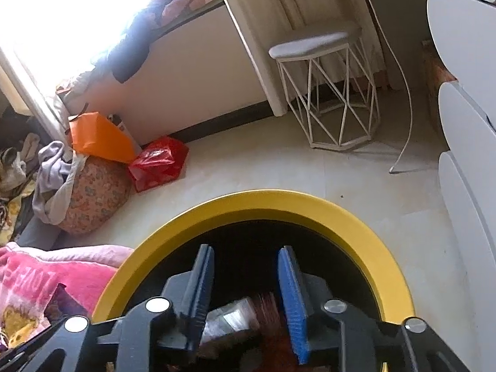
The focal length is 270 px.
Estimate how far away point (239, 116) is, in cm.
147.1
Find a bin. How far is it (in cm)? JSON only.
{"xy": [246, 227], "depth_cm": 25.0}
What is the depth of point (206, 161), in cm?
140.1
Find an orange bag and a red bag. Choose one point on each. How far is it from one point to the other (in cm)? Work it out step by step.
Orange bag: pixel (96, 136), depth ≈ 132.4 cm
Red bag: pixel (158, 164), depth ≈ 141.1 cm
Offset in the image plane ≈ 38.7 cm
Depth offset = 141.1 − 132.4 = 8.7 cm
Total distance = √(offset in the image plane² + depth offset²) = √(38.7² + 8.7²) = 39.7 cm
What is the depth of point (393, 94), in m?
1.095
